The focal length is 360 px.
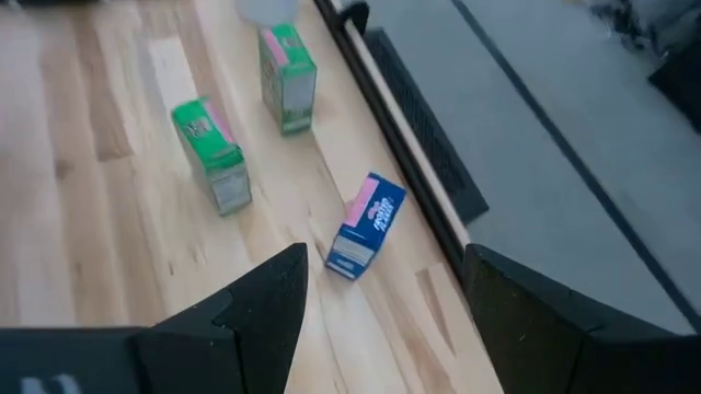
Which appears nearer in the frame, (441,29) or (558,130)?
(558,130)

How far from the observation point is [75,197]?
1.323 feet

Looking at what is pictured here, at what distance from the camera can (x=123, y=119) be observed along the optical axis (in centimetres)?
45.5

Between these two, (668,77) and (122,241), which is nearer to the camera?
(122,241)

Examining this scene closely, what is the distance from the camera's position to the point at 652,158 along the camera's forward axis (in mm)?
1925

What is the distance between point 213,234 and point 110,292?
117mm

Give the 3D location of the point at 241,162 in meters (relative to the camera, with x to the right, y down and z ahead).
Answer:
(-0.111, -0.036, 0.346)

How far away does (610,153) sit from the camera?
6.170 feet

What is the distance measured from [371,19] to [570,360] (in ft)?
7.248

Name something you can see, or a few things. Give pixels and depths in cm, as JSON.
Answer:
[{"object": "lone blue box", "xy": [367, 223], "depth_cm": 32.0}]

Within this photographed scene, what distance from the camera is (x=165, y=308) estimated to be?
0.374 metres

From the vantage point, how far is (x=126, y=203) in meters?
0.412

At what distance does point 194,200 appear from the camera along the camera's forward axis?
1.406 feet

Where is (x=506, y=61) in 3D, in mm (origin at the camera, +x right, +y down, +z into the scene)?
(883, -805, 2057)

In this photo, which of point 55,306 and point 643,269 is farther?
point 643,269

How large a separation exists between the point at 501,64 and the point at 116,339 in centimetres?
233.1

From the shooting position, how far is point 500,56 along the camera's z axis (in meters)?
2.072

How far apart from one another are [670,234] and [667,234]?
0.019 metres
